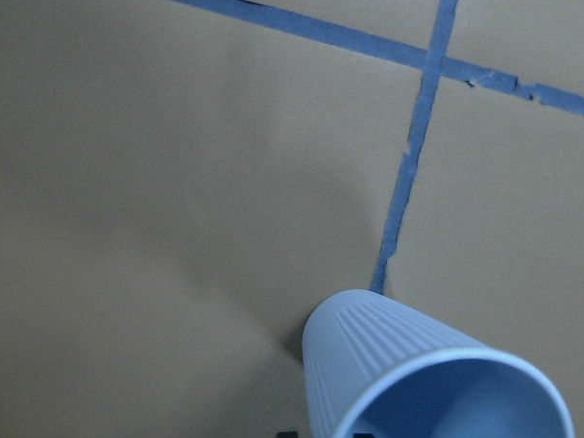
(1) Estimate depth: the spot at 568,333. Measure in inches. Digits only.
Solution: 10.2
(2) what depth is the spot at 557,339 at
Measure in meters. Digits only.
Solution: 0.258
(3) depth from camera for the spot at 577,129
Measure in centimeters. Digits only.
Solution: 24.1
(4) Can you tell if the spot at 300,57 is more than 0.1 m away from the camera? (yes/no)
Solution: Yes.
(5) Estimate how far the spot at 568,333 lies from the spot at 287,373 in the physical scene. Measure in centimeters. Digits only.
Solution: 16.6
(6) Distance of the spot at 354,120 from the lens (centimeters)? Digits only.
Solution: 22.1
